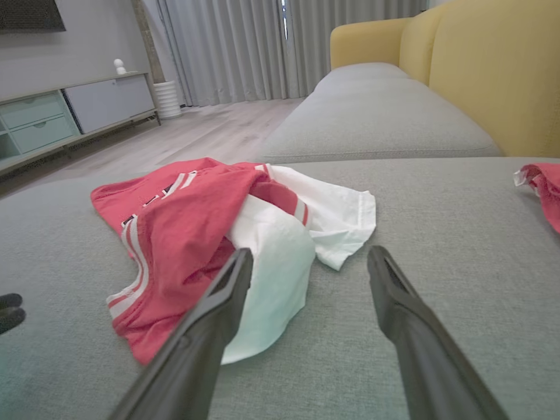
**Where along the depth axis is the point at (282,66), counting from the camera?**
Roughly 3526 millimetres

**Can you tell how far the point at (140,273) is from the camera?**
Roughly 222 millimetres

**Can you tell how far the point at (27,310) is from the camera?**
Roughly 243 millimetres

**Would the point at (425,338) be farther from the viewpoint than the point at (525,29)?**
No

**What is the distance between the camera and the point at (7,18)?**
Roughly 1995 millimetres

